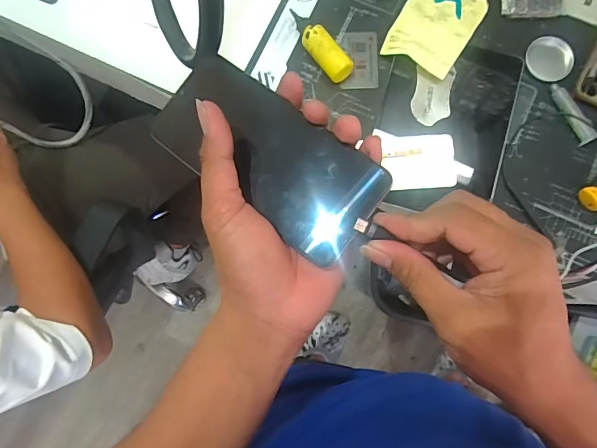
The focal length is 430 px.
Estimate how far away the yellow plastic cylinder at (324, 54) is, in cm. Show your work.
Endpoints: (305, 27), (347, 77)
True size ≈ 9.1 cm
Size in the image = sqrt((347 - 305)^2 + (77 - 27)^2) = 65 px
Depth = focal length * true size / size in the image = 430 * 9.1 / 65 = 60.2 cm
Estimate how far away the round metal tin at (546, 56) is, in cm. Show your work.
Endpoints: (524, 59), (574, 59)
True size ≈ 7.0 cm
Size in the image = 574 - 524 = 50 px
Depth = focal length * true size / size in the image = 430 * 7.0 / 50 = 60.2 cm
